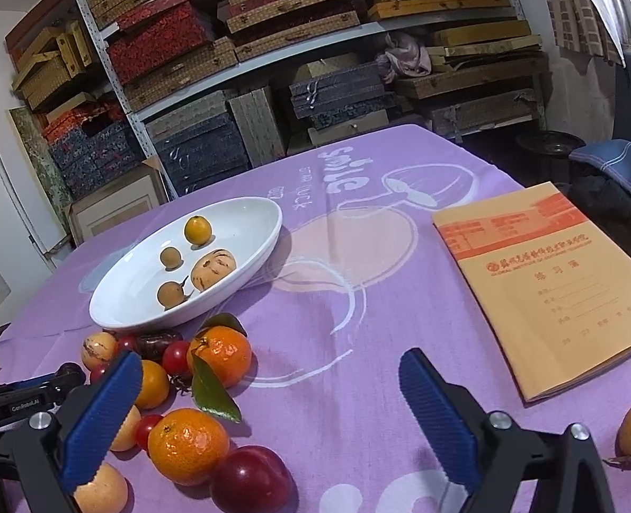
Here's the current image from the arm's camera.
Measured from the camera, the spot at x=382, y=174 is 47 cm away.
Measured in 3D, the distance from the spot at x=26, y=71 to the spot at x=311, y=61 is 150 cm.
From where the picture was taken, the spot at x=165, y=135 is about 131 cm away.
